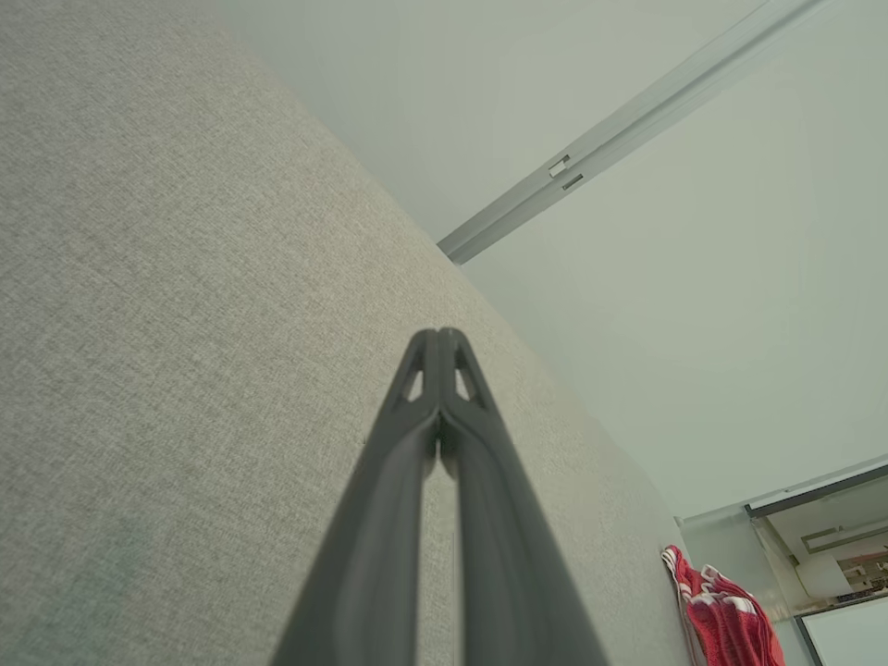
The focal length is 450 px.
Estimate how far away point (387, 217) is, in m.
0.40
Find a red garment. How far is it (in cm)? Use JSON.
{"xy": [734, 632], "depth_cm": 42.7}
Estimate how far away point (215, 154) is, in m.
0.26
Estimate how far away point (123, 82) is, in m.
0.23
